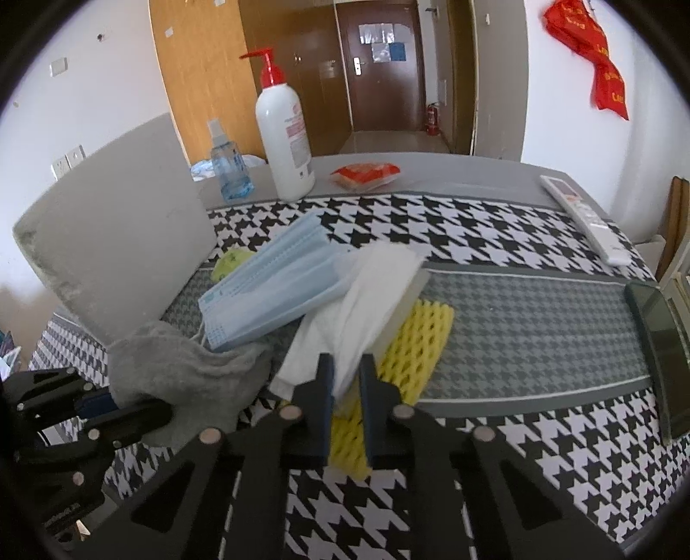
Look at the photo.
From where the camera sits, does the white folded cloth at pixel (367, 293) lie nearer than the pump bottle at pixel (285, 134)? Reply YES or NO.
YES
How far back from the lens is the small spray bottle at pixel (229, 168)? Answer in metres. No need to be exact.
0.32 metres
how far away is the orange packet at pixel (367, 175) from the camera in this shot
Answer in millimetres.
286 millimetres
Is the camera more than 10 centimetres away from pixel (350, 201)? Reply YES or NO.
YES
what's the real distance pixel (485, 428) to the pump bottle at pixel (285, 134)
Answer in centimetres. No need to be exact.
30 centimetres
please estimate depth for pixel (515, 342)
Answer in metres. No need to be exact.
0.15 metres
